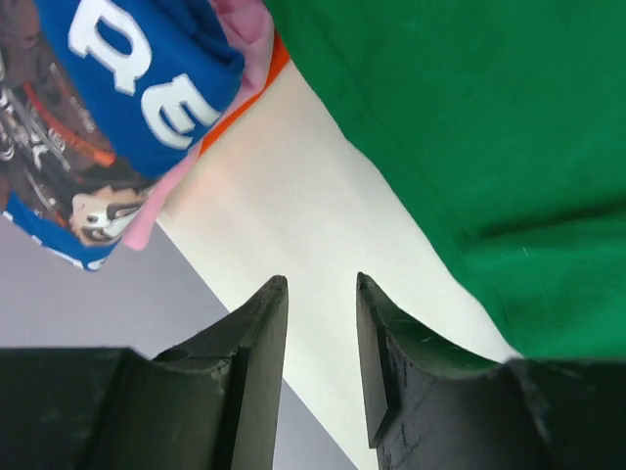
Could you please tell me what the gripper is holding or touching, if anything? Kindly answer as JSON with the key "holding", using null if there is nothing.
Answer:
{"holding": null}
How much distance separates the camera from the point at (235, 451) (centimetres)?
Answer:
I'd say 7.1 centimetres.
How far is the spot at (147, 88) from where the picture was taken (centimetres)?
Answer:
The depth is 13.5 centimetres.
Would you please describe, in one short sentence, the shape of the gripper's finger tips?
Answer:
The finger tips are narrow and taper upwards.
Taking the point at (35, 114) as the closer one, how much farther is the point at (353, 413) (centimetres)?
Answer:
Approximately 17.7 centimetres.
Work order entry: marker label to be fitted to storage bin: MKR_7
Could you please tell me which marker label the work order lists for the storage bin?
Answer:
MKR_7
Can you estimate how far the point at (35, 114) is from the spot at (147, 88) (centimetres)?
Answer:
Roughly 7.7 centimetres in a straight line.
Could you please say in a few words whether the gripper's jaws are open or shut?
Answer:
Open, with a gap between them
